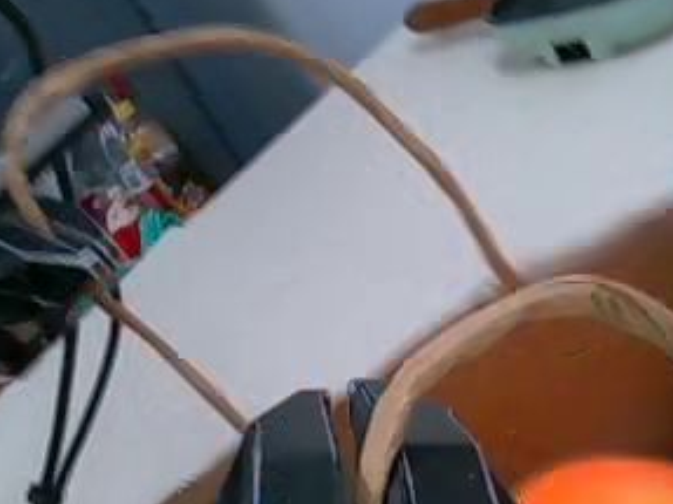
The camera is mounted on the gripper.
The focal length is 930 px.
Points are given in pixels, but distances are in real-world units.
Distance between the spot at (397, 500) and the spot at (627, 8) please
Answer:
25.8 inches
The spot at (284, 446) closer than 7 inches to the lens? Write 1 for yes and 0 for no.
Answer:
1
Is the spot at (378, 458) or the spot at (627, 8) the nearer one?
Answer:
The spot at (378, 458)
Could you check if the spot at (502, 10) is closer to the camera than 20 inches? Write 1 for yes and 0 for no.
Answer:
0
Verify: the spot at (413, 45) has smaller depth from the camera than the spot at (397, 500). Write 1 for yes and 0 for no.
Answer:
0
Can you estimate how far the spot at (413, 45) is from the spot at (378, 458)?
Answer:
34.9 inches
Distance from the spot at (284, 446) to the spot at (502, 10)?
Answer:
28.5 inches
